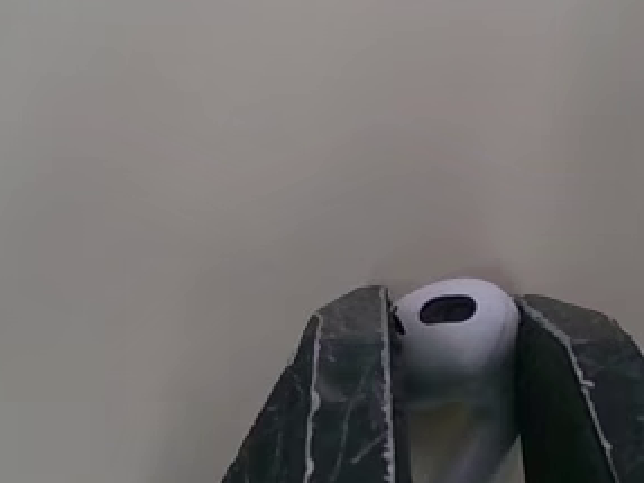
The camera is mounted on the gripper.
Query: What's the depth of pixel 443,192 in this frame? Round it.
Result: Approximately 0.10 m.
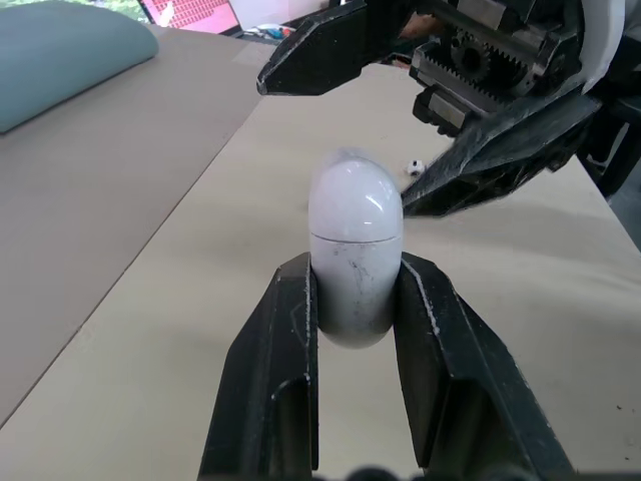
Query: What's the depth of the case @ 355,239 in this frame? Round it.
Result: Approximately 0.08 m.
